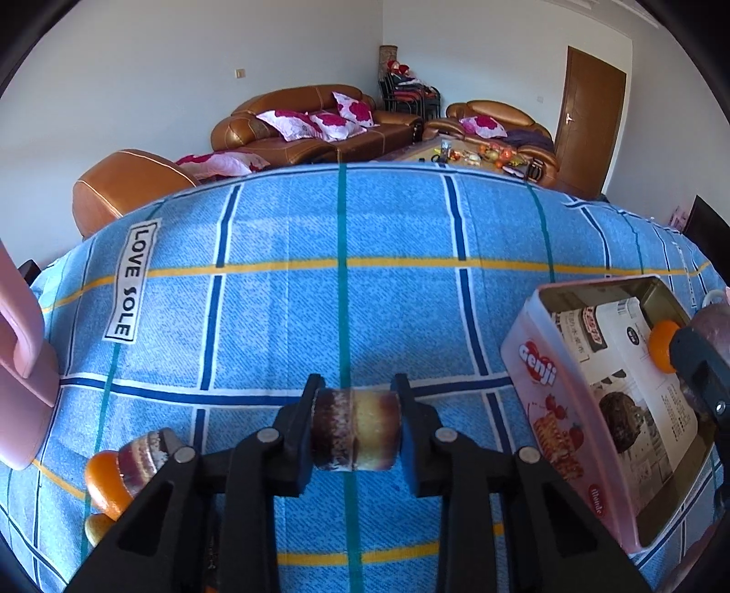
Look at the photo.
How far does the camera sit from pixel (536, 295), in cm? Estimated at 11.9 cm.
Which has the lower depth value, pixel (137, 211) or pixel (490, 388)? Pixel (490, 388) is nearer the lens.
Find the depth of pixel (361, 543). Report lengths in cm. Pixel (361, 543) sits about 8.7 cm away.
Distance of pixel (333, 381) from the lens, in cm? The camera is 14.2 cm from pixel (333, 381).
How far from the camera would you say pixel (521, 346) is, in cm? Estimated at 13.0 cm.
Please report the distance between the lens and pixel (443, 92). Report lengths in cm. 284.8 cm from the camera.
